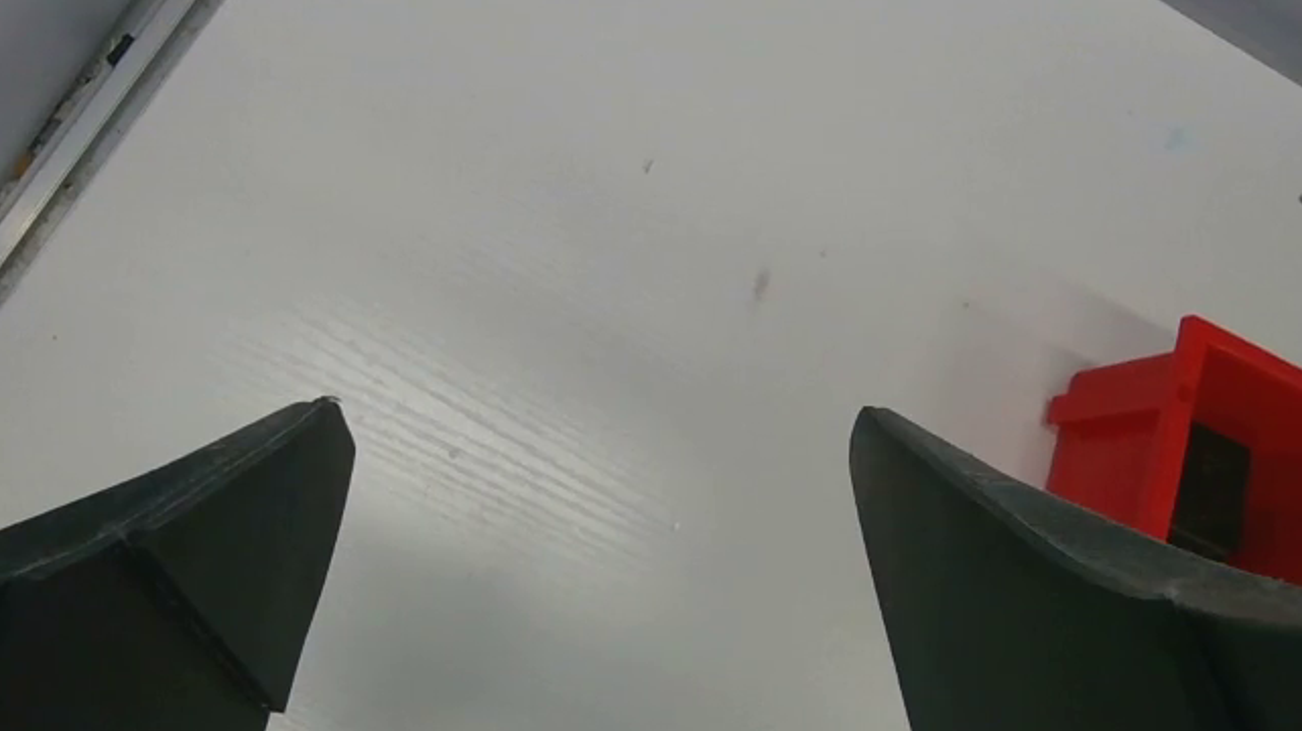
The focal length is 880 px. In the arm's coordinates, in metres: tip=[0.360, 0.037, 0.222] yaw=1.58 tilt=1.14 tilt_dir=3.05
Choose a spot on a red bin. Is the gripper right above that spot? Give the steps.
Red bin: at (1217, 449)
Spot straight below the gripper: (505, 494)
Error right in the image ~ 0.337 m
Error up in the image ~ 0.026 m
Image right, in the arm's axes = (cos(yaw), sin(yaw)) = (cos(1.58), sin(1.58)) = (-0.009, 1.000)
Image up, in the arm's axes = (-sin(yaw), cos(yaw)) = (-1.000, -0.009)
Move = error right * image right + error up * image up = 0.337 * (-0.009, 1.000) + 0.026 * (-1.000, -0.009) = (-0.029, 0.337) m
New position = tip + move = (0.360, 0.037) + (-0.029, 0.337) = (0.331, 0.374) m
Distance to move = sqrt((-0.029)**2 + 0.337**2) = 0.338 m
Lined up (within 0.02 m)? 0.338 >= 0.02, so no
